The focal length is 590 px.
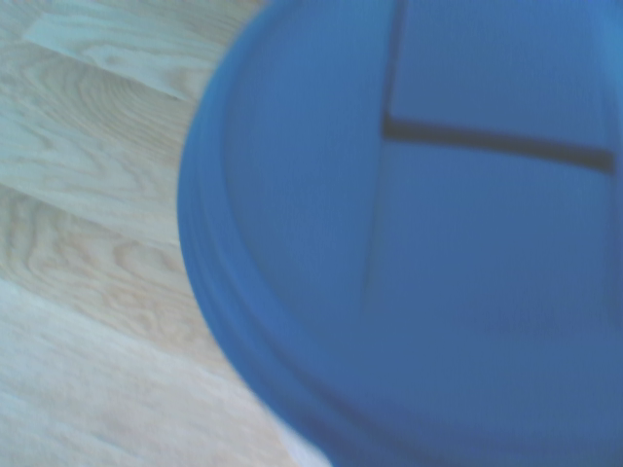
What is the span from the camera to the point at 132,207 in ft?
1.125

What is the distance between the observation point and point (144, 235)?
13.20 inches

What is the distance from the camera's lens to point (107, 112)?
0.372 metres

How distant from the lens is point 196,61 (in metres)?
0.393

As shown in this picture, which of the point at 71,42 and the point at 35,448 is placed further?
the point at 71,42

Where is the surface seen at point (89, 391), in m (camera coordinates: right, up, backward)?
(-0.111, -0.081, -0.297)

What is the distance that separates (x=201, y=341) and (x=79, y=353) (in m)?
0.062

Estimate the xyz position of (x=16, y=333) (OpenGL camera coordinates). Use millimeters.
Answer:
(-153, -54, -309)

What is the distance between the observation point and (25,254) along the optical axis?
32.8cm

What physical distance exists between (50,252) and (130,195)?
54 mm

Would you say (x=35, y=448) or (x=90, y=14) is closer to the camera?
(x=35, y=448)

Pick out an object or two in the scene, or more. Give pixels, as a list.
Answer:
- blurred blue lid (428, 254)

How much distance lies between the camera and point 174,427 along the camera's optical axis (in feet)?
0.952

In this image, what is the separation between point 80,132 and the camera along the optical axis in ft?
1.196

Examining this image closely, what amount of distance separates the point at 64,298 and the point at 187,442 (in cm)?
10.2

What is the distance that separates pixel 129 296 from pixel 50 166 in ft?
0.324

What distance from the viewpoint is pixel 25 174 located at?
1.148 feet
